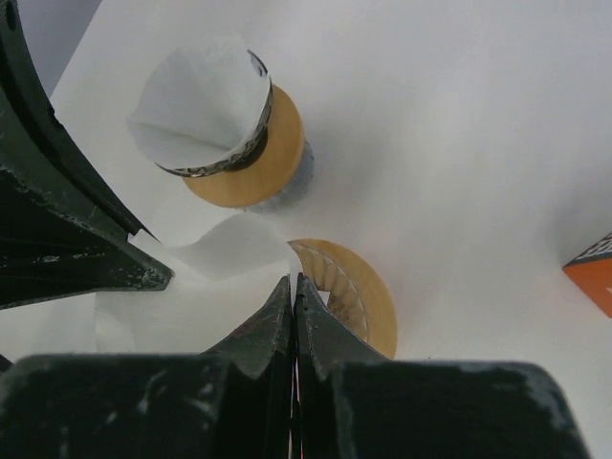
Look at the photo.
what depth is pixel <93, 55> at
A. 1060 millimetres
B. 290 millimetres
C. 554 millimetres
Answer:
C
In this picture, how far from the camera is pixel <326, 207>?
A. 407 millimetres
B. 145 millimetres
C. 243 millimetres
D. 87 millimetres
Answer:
A
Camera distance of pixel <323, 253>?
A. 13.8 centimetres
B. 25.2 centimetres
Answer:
B
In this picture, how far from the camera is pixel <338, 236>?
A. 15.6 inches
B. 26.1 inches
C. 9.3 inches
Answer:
A
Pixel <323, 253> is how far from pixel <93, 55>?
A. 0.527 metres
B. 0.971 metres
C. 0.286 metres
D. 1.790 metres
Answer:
A
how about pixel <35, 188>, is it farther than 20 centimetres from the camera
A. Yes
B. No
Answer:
B
